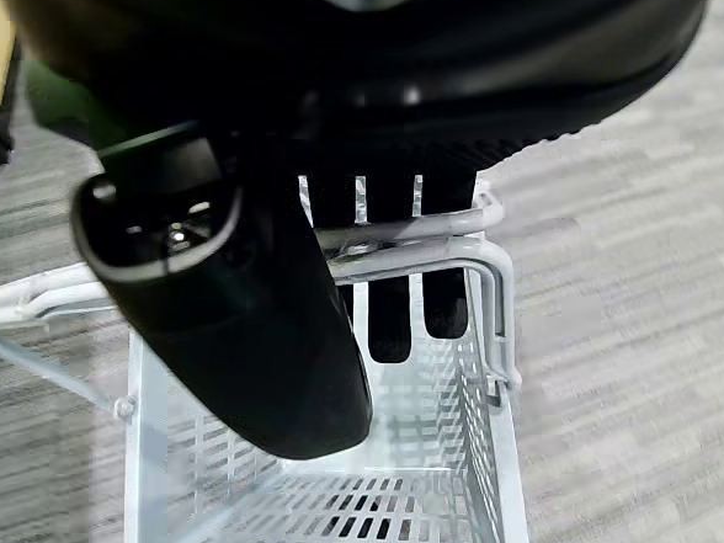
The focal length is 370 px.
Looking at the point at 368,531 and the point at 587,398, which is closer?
the point at 368,531

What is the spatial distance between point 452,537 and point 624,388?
1.616 feet

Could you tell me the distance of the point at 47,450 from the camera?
595 millimetres

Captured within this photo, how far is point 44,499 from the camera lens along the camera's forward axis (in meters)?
0.56

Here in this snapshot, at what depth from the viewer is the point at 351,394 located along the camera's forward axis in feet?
0.28

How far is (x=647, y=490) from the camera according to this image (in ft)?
1.77

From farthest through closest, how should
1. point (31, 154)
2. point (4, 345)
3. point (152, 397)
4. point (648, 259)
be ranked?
point (31, 154) → point (648, 259) → point (152, 397) → point (4, 345)

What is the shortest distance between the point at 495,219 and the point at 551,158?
944mm

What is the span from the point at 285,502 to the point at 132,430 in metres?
0.16

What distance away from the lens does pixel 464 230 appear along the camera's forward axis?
0.10m

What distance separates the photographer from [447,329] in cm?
12.4

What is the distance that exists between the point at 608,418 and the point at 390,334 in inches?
25.57

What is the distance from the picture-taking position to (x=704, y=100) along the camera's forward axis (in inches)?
39.98

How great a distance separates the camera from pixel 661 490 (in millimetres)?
538

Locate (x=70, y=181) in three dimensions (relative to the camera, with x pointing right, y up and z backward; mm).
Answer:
(-715, 219, -924)

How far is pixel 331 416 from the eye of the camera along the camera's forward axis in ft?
0.28

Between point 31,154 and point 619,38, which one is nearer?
point 619,38

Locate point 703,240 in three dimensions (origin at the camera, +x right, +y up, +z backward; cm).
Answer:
(70.7, 6.3, -76.6)

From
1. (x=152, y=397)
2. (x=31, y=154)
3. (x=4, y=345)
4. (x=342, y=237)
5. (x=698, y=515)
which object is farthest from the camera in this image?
(x=31, y=154)

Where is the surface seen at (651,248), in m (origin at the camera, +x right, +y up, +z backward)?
(0.593, 0.047, -0.760)

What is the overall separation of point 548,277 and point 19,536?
98.7cm

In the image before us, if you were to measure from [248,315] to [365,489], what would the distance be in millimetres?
385
